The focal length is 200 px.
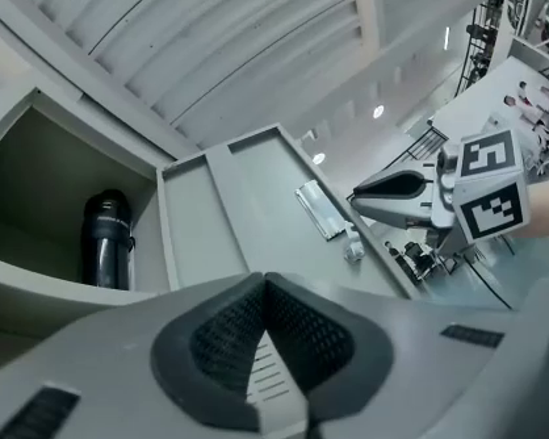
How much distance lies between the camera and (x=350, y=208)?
26.0 centimetres

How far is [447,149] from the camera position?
0.167 m

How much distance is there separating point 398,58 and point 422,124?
689.5cm

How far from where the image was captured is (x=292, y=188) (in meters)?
0.299

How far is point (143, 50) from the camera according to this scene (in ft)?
2.409

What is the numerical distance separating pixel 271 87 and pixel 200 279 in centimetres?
153.0

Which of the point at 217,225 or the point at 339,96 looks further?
the point at 339,96

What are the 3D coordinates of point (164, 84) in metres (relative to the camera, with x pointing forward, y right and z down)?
(0.969, -0.717, -0.837)

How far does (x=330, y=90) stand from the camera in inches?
51.34

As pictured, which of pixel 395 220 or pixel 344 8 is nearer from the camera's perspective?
pixel 395 220

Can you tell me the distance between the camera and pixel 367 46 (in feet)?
4.024

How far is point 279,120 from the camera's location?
4.738ft

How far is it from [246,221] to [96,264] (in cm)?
23.7

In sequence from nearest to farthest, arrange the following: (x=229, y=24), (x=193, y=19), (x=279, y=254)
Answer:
(x=279, y=254), (x=193, y=19), (x=229, y=24)

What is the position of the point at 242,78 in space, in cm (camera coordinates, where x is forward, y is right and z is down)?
(115.7, -22.6, -99.3)

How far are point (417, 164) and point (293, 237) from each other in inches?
7.35

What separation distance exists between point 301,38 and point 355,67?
1.699 feet

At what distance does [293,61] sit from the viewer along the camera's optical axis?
119.0 cm

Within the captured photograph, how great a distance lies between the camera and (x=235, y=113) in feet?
4.543

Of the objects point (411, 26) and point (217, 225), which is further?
point (411, 26)

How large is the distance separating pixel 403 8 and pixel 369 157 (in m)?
6.004

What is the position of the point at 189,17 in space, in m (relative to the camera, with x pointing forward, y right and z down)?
(0.690, -0.484, -1.114)

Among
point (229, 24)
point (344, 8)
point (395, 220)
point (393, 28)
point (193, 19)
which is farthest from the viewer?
point (393, 28)
